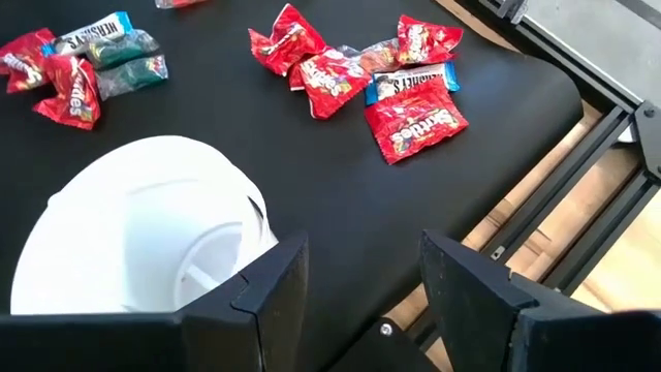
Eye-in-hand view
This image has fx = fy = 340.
which one is more distant pixel 85,81 or pixel 126,284
Pixel 85,81

Please tell me the depth of pixel 523,113 as seen from the camera. Roughly is fine.
32 centimeters

Looking at this photo, what's the depth of pixel 199,79? Roughly is fine.
36 centimeters

